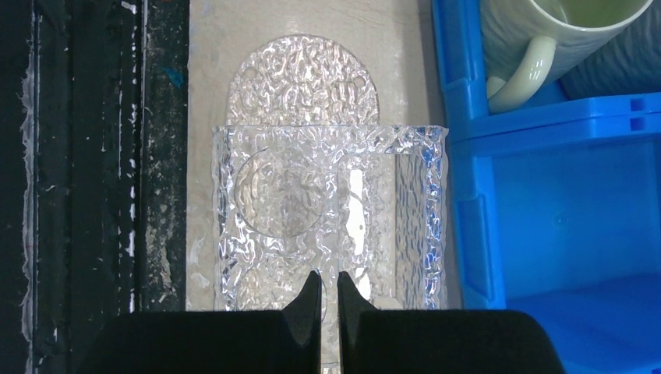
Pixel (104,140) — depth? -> 23.4cm
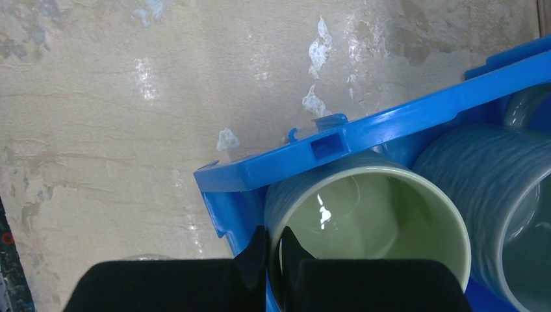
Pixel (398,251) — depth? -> 16.2cm
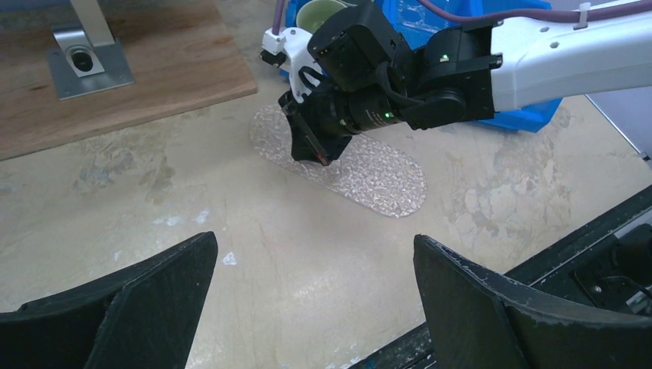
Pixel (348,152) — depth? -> 52.4cm
